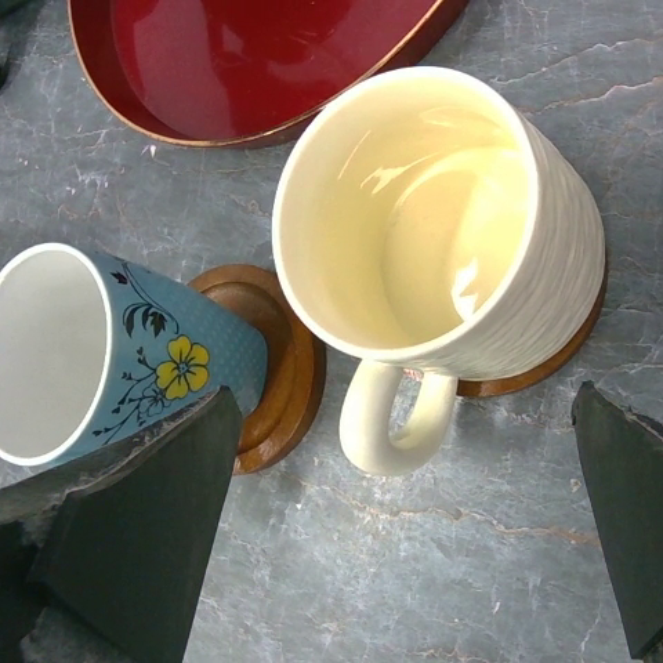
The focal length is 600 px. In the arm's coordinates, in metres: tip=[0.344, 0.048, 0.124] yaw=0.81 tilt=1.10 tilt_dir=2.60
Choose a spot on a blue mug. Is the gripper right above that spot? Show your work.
Blue mug: pixel (66, 366)
Spot straight below the gripper: (513, 413)
Error right in the picture ~ -0.173 m
Error up in the picture ~ 0.019 m
Picture right, in the arm's axes = (cos(yaw), sin(yaw)) = (cos(0.81), sin(0.81)) = (0.689, 0.724)
Picture up, in the arm's axes = (-sin(yaw), cos(yaw)) = (-0.724, 0.689)
Move = error right * picture right + error up * picture up = -0.173 * (0.689, 0.724) + 0.019 * (-0.724, 0.689) = (-0.133, -0.112) m
Goal = tip + move = (0.344, 0.048) + (-0.133, -0.112) = (0.211, -0.064) m
Distance to move = sqrt((-0.133)**2 + (-0.112)**2) = 0.174 m
Lined up (within 0.02 m)? 0.174 >= 0.02, so no
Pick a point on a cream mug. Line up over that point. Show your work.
Cream mug: pixel (441, 235)
Spot straight below the gripper: (513, 413)
Error right in the picture ~ -0.025 m
Error up in the picture ~ 0.076 m
Picture right, in the arm's axes = (cos(yaw), sin(yaw)) = (cos(0.81), sin(0.81)) = (0.689, 0.724)
Picture up, in the arm's axes = (-sin(yaw), cos(yaw)) = (-0.724, 0.689)
Move = error right * picture right + error up * picture up = -0.025 * (0.689, 0.724) + 0.076 * (-0.724, 0.689) = (-0.072, 0.034) m
Goal = tip + move = (0.344, 0.048) + (-0.072, 0.034) = (0.272, 0.082) m
Distance to move = sqrt((-0.072)**2 + 0.034**2) = 0.080 m
Lined up before the move (within 0.02 m)? 0.080 >= 0.02, so no
